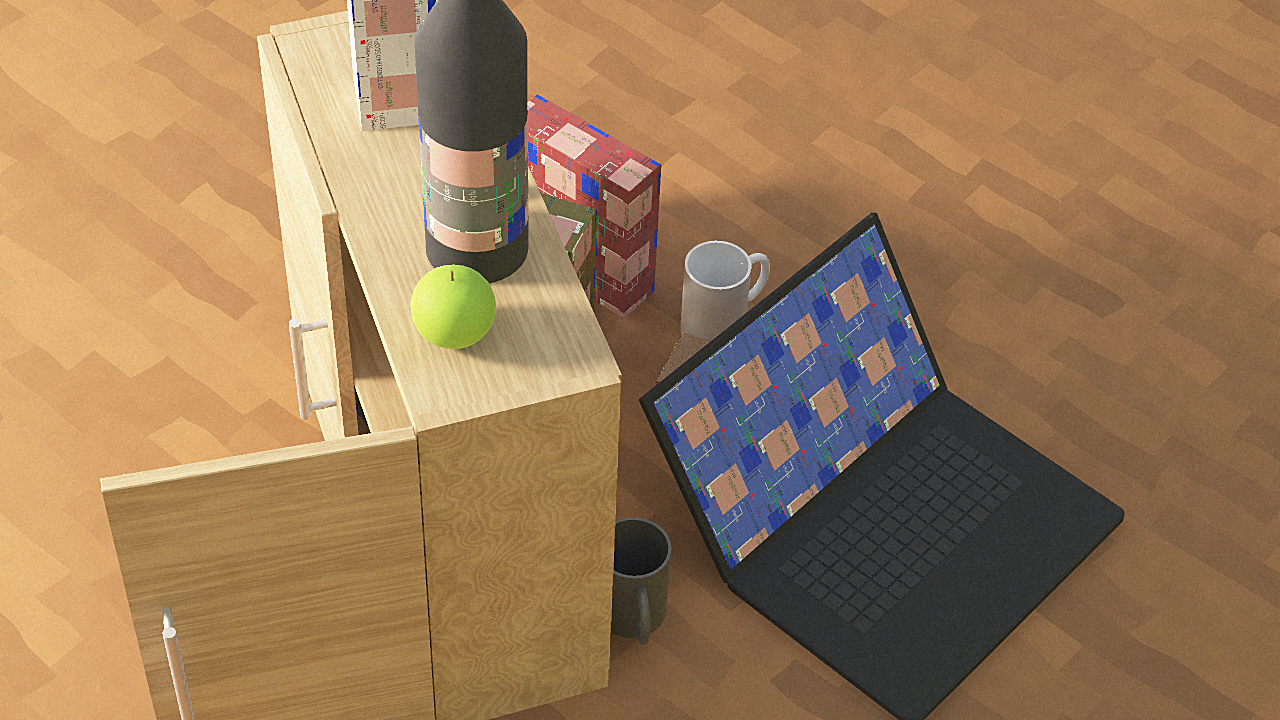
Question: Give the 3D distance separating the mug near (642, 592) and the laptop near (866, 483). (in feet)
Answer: approx. 1.0 feet

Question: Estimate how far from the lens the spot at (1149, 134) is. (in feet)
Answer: approx. 8.9 feet

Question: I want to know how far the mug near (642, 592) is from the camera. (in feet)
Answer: approx. 7.0 feet

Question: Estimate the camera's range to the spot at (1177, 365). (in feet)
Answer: approx. 8.1 feet

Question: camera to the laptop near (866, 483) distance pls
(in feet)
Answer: approx. 7.7 feet

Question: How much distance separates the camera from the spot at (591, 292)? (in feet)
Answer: approx. 7.9 feet

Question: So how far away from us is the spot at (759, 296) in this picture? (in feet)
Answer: approx. 8.3 feet

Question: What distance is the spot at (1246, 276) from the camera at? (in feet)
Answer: approx. 8.4 feet

